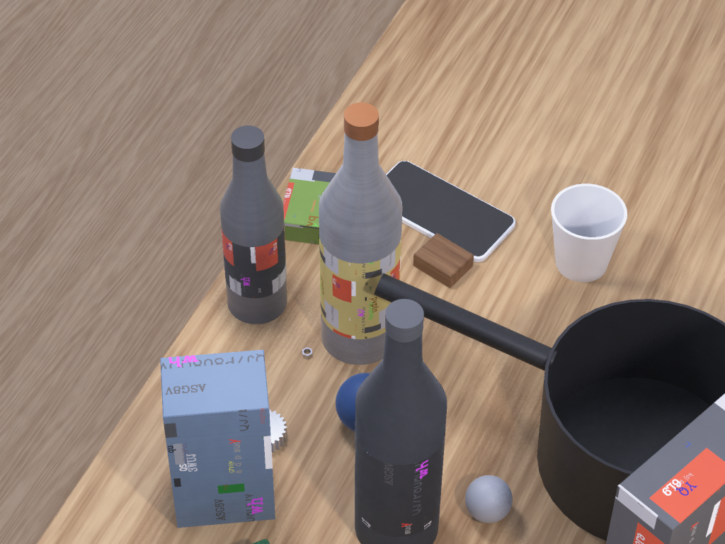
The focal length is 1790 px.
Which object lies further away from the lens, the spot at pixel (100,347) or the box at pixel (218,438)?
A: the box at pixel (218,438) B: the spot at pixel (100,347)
B
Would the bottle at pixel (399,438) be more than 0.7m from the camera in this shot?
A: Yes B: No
A
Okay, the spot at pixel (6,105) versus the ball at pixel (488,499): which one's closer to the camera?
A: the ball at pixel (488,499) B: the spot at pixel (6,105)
A
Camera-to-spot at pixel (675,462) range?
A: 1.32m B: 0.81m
A
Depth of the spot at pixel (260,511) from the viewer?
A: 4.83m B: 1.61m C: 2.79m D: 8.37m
B
